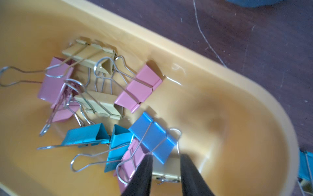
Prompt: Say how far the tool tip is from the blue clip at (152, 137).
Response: About 3.5 centimeters.

